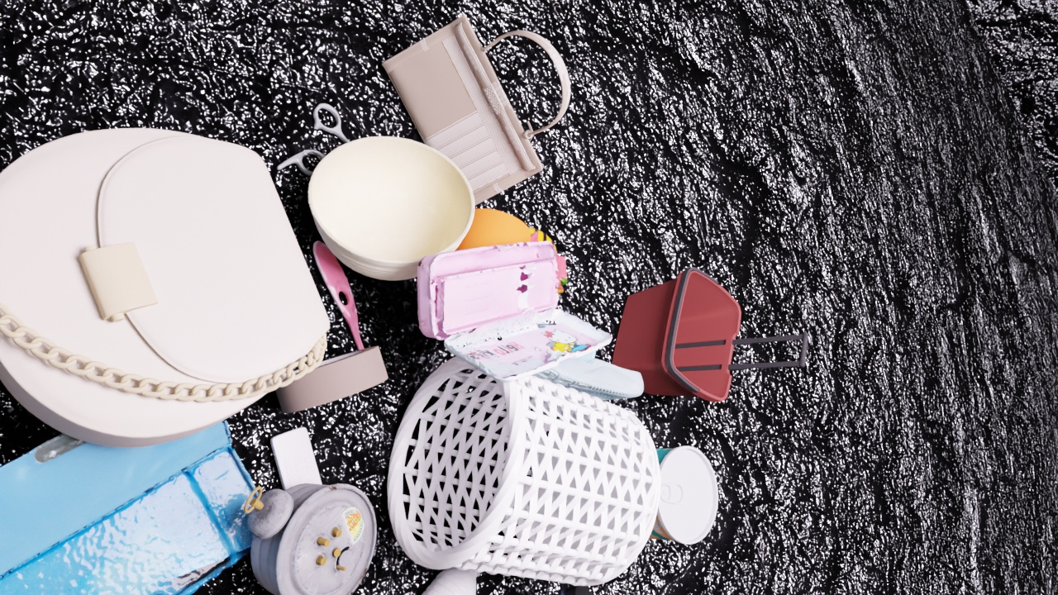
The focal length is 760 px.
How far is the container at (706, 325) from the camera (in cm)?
92.1
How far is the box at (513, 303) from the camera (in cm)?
69.9
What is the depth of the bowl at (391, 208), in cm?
72.2
